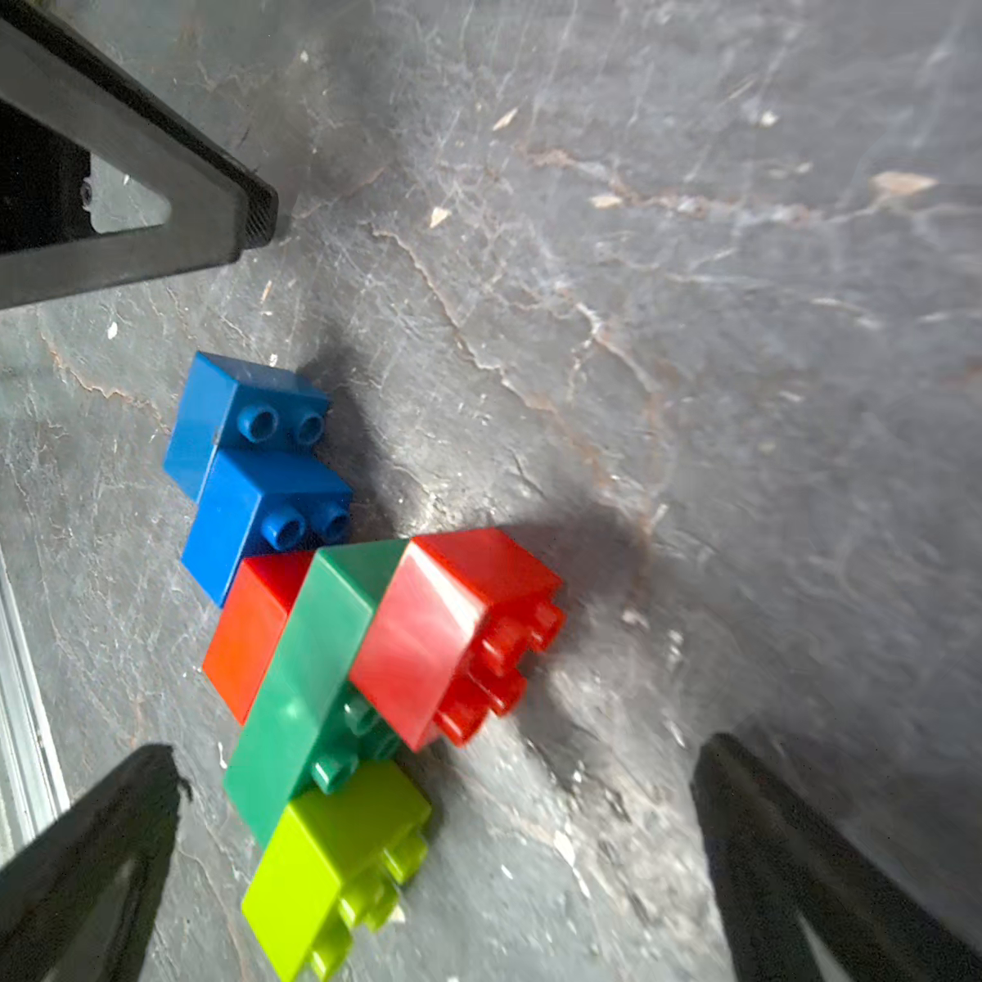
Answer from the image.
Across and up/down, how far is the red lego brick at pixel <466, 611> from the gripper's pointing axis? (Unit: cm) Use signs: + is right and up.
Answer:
0.6, 2.7
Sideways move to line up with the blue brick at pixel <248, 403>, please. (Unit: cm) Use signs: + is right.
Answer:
-4.6
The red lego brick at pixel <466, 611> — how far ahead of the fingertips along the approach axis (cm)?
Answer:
1.2
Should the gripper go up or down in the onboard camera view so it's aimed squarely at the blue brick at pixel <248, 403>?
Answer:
up
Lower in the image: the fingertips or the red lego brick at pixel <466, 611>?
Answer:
the fingertips
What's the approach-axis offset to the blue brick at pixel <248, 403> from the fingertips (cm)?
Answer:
6.7
